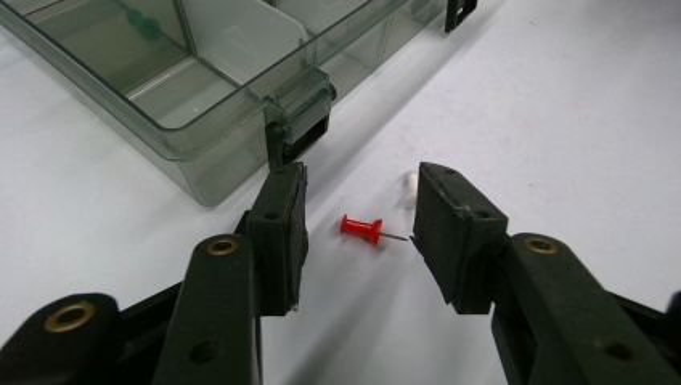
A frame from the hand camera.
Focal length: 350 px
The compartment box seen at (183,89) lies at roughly 5.6 inches from the camera.
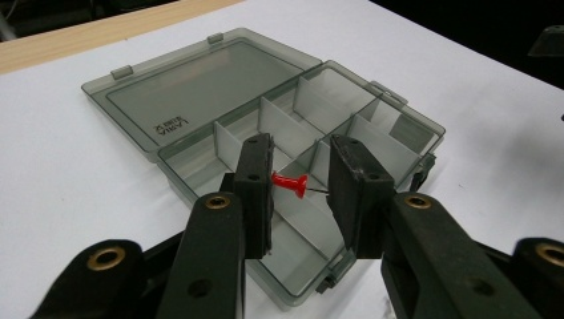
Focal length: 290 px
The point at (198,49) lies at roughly 13.2 inches from the camera.
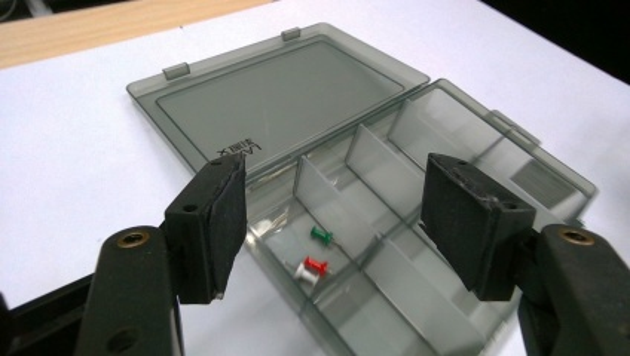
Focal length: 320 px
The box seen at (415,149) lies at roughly 9.7 inches from the camera.
